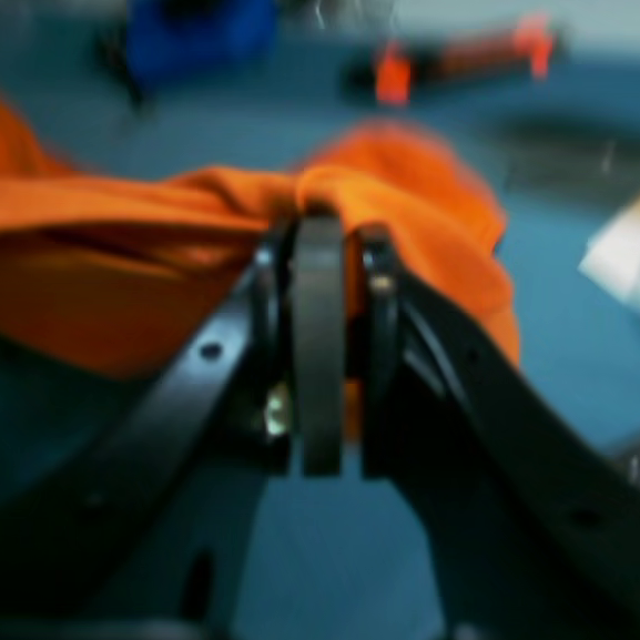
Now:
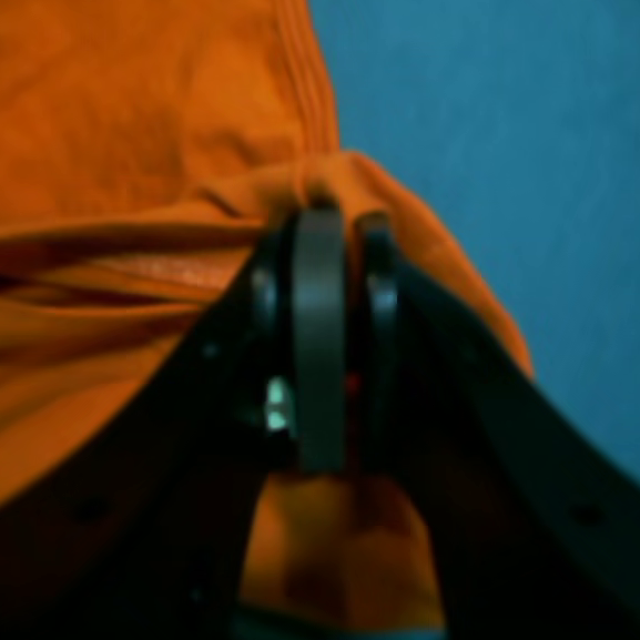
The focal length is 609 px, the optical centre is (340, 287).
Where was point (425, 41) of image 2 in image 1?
[402, 532]
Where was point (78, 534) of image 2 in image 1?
on the gripper
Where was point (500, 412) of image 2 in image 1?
on the gripper
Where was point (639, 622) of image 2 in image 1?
on the gripper
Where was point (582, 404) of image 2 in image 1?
out of view
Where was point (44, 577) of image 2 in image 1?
on the gripper
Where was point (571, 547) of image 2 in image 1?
on the gripper
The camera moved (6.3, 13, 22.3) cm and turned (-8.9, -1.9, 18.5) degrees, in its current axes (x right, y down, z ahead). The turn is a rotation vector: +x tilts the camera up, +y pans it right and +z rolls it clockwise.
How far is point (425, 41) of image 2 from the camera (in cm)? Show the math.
Match in image 1: (402, 532)
Lens distortion: small
Corrected for the turn = (402, 532) rotated by (8.9, 1.9, -18.5) degrees = (476, 397)
Shift in y = 397 − 41 = 356 px
Pixels from centre = 397 − 287 = 110 px
Depth = (focal length × move down − pixels from centre × move ahead) / shift = (609 × 13 − 110 × 22.3) / 356 = (7917 − 2453) / 356 = 5464 / 356 = 15.3 cm
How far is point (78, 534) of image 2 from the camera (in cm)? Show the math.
Match in image 1: it moves with the camera, so can't triangulate
Estimated depth ≈ 5.4 cm
